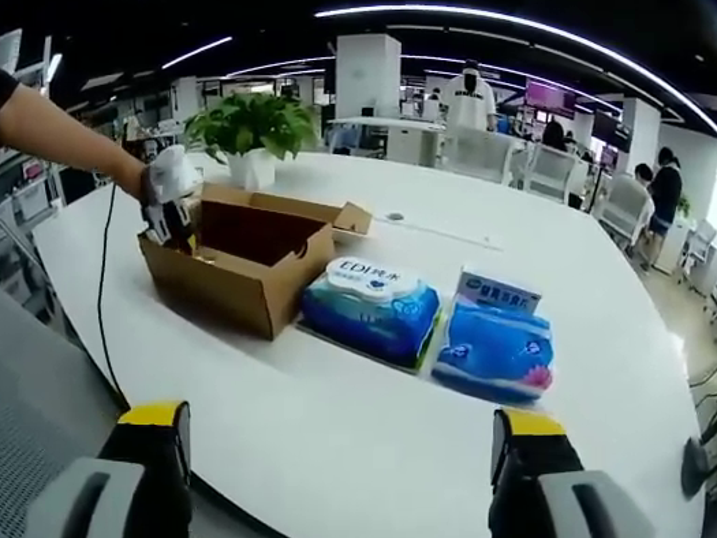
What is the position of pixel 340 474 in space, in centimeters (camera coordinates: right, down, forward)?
(-1.2, 17.3, 19.8)

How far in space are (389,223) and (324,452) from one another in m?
0.49

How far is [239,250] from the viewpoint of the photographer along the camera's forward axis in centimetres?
48.6

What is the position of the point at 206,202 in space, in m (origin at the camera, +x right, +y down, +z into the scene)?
(-0.282, -0.126, 0.478)

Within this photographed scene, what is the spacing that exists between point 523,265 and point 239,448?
1.777ft

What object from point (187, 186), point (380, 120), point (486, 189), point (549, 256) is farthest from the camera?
point (380, 120)

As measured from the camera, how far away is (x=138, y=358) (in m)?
0.27

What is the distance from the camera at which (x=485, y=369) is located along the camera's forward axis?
0.852 feet

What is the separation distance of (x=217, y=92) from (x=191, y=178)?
695.4 cm

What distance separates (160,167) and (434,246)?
48.1cm

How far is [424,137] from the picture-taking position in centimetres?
302.8

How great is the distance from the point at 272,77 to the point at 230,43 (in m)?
1.35

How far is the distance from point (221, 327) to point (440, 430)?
0.936 ft

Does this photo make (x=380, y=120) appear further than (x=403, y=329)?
Yes

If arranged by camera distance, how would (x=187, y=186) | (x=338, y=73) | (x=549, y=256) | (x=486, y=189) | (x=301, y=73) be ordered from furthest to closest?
(x=301, y=73), (x=338, y=73), (x=486, y=189), (x=549, y=256), (x=187, y=186)

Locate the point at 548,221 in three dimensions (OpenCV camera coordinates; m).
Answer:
(0.563, -0.141, 0.713)

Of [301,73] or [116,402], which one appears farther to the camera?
[301,73]

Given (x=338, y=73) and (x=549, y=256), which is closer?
(x=549, y=256)

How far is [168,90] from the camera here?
4.64m

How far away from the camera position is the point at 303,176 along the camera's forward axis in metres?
0.92

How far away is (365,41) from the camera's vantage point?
418.9 cm

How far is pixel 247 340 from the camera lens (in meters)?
0.32

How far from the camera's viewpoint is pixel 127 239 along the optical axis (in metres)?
0.54
